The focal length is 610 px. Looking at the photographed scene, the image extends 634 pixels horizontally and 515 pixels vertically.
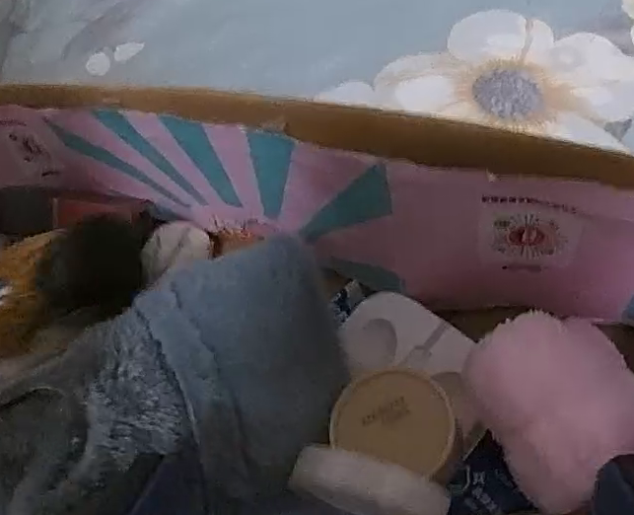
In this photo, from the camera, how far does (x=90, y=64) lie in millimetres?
372

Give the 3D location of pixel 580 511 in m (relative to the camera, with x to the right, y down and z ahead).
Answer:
(0.076, 0.074, 0.157)

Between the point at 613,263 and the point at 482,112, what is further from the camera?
the point at 482,112

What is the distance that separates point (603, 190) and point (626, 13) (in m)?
0.187

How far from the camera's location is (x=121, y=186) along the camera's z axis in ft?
0.830

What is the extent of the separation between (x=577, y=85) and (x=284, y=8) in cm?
17.3

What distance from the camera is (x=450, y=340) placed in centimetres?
19.1

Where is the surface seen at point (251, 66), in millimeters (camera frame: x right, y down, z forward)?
(-37, -104, 324)

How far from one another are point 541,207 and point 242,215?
114 millimetres

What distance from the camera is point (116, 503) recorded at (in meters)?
0.094

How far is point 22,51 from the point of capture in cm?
40.5

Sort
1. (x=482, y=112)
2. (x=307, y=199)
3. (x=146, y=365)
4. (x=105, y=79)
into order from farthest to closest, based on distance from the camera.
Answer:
(x=105, y=79) > (x=482, y=112) > (x=307, y=199) > (x=146, y=365)

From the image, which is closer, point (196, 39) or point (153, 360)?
point (153, 360)

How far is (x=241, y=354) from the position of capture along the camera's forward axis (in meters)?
0.154

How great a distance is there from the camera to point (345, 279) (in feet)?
0.751

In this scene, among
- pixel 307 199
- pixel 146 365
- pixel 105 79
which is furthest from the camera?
pixel 105 79

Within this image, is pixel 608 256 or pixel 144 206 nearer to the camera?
pixel 608 256

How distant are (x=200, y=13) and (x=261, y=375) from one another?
0.921 feet

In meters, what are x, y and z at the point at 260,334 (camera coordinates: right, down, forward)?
(-0.015, 0.020, 0.158)

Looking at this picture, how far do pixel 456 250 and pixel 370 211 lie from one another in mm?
30

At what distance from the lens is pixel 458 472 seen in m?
0.166

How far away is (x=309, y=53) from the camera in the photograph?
0.316 metres

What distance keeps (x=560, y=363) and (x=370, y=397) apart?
5.3 cm
